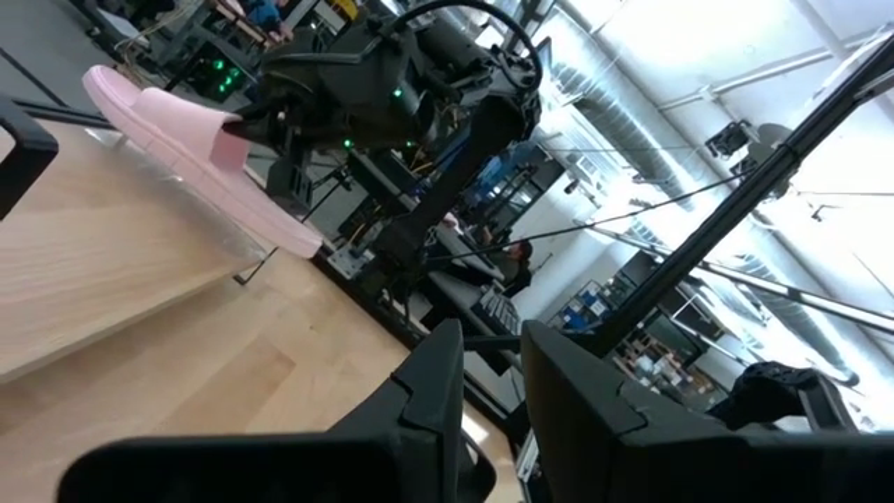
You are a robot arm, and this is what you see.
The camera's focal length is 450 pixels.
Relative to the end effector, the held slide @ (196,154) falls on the left.
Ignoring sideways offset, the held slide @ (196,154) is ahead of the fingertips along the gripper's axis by 333 mm.
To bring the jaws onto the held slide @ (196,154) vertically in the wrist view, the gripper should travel 2 mm up.
